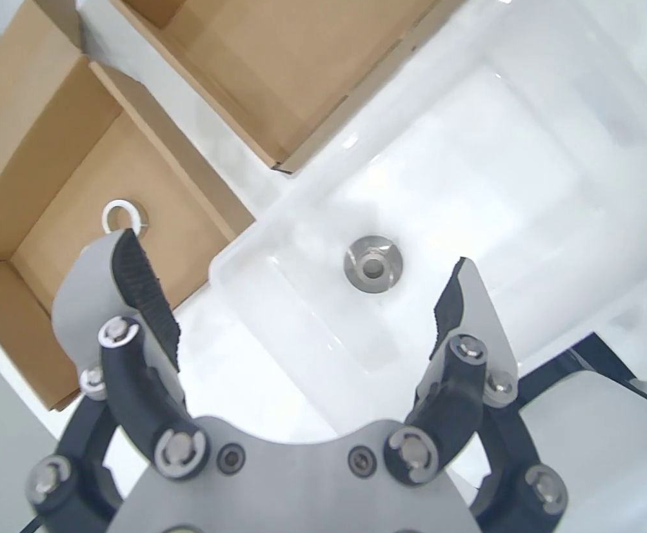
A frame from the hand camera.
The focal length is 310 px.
pixel (358, 501) depth estimate (millimeters): 58
pixel (550, 33) camera depth (millimeters): 190
pixel (144, 420) depth (millimeters): 65
farther object (pixel (437, 293) | pixel (161, 377)): pixel (437, 293)
pixel (404, 165) depth (millimeters): 285
